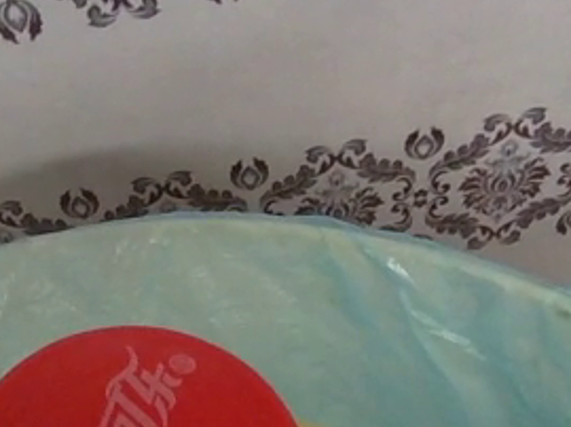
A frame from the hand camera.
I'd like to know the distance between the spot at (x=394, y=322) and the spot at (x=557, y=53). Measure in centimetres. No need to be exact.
13 cm

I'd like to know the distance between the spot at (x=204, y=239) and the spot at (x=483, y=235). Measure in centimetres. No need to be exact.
18 cm

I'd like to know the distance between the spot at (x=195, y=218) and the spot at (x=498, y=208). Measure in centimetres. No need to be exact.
17 cm

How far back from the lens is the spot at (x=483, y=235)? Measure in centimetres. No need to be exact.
34 cm

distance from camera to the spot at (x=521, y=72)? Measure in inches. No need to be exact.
11 in

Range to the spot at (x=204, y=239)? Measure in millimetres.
184 mm

